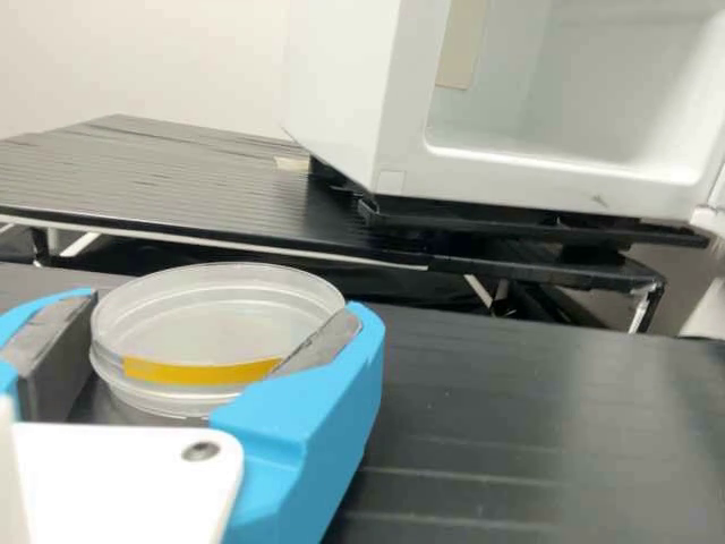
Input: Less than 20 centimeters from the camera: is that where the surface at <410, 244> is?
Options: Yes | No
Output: No
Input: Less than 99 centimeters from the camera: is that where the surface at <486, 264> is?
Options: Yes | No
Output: Yes
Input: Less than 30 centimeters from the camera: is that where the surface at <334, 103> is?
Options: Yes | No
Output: No
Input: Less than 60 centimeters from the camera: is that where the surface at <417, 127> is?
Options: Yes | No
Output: Yes
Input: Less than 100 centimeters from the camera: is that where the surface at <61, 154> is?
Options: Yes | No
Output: Yes
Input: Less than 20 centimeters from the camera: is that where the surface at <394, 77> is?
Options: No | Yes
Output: No
